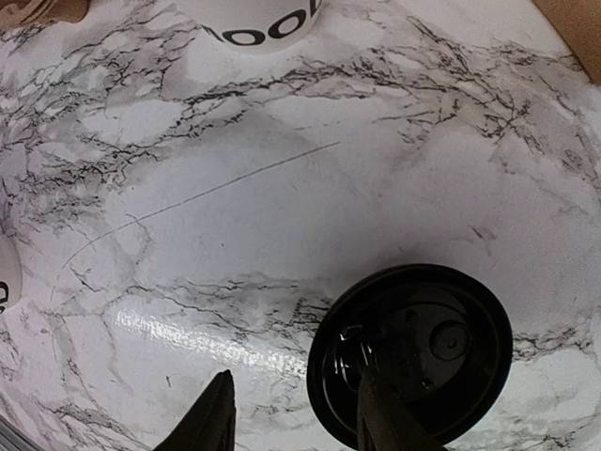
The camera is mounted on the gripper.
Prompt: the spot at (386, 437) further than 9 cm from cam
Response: No.

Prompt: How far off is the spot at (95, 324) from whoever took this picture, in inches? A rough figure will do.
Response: Somewhere near 7 in.

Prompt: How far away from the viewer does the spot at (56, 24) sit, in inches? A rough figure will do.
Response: Somewhere near 7 in.

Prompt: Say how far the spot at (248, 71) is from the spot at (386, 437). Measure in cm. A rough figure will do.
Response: Roughly 16 cm.

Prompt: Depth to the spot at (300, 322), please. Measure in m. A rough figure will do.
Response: Depth: 0.15 m.

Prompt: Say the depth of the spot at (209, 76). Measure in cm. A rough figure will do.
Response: 16 cm, roughly.

